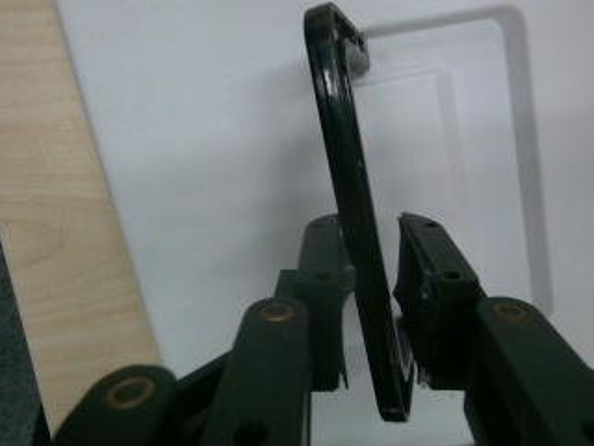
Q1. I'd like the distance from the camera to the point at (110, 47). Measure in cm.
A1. 13.6 cm

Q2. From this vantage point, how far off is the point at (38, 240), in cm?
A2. 16.5 cm

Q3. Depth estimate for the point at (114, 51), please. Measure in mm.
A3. 136 mm

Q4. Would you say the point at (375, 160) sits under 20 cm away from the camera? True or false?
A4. True

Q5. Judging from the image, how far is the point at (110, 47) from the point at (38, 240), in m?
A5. 0.080 m

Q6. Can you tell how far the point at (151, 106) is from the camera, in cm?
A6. 13.9 cm

